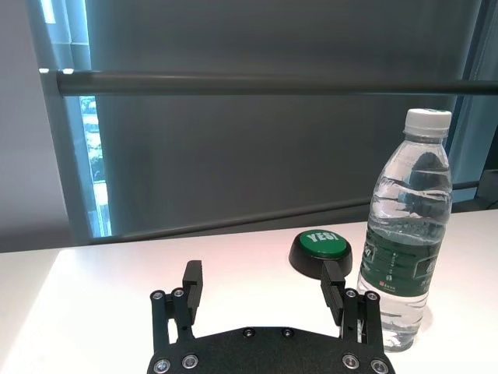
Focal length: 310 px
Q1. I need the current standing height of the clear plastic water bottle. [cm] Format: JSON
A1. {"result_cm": 22.3}

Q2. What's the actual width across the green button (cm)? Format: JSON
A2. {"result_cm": 6.2}

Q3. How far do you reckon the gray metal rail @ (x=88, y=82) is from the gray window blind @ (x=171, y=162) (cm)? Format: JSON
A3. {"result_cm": 38.9}

